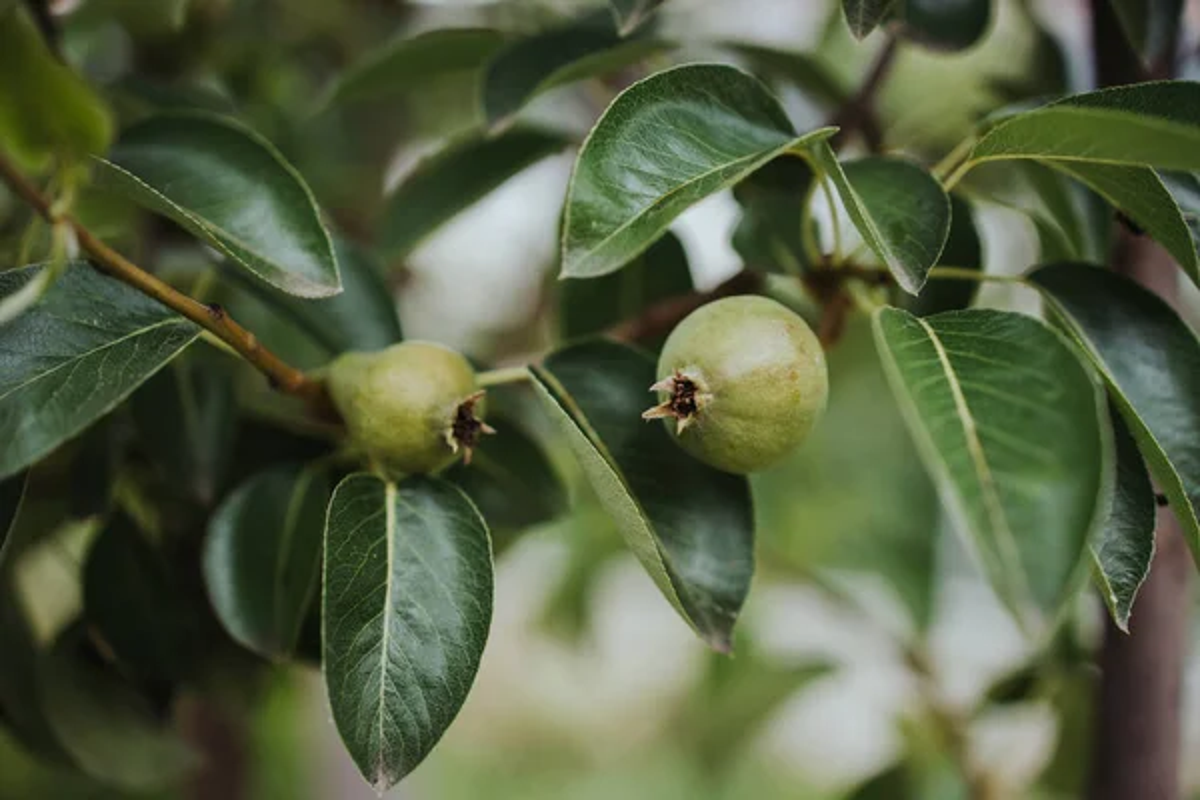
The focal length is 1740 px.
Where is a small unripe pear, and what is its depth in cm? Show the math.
Location: (741, 383)
Edge pixels: (693, 455), (791, 313)
Span in pixels = sqrt((791 - 693)^2 + (455 - 313)^2) = 173 px
Actual span ≈ 3.0 cm
Depth = focal length * actual span / span in pixels = 1740 * 3.0 / 173 = 30.2 cm
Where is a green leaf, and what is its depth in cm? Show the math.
Location: (1007, 445)
Edge pixels: (951, 313), (1067, 597)
Span in pixels = sqrt((1067 - 951)^2 + (597 - 313)^2) = 307 px
Actual span ≈ 4.6 cm
Depth = focal length * actual span / span in pixels = 1740 * 4.6 / 307 = 26.1 cm
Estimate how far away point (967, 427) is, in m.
0.265
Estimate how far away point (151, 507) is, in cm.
43.9
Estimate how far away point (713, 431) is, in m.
0.309
